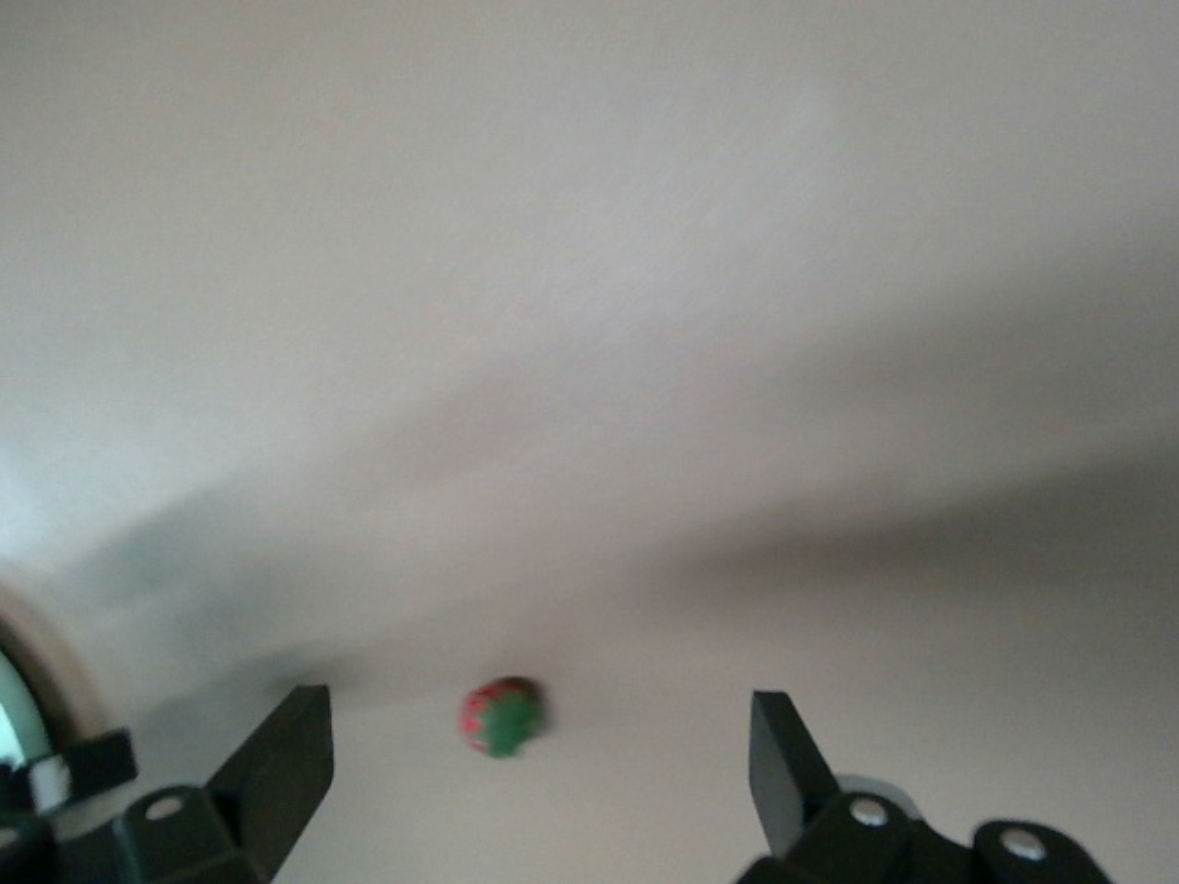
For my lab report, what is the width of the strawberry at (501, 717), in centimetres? 3.9
